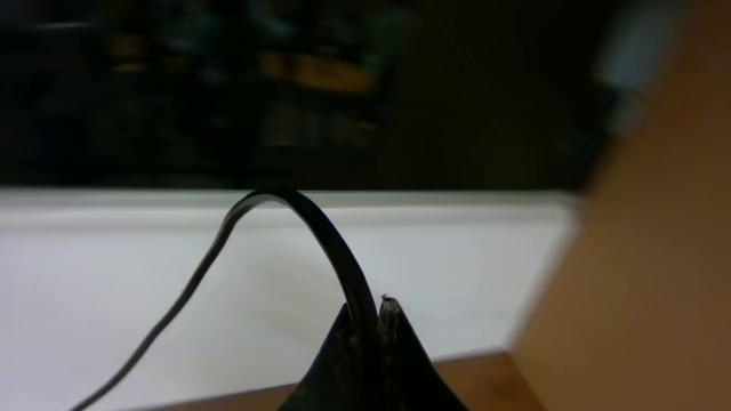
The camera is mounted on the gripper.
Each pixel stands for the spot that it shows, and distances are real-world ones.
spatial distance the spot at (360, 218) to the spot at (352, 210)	16 mm
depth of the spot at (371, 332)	81 mm
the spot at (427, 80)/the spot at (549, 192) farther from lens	The spot at (549, 192)
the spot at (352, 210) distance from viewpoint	523 mm
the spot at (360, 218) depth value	524 mm
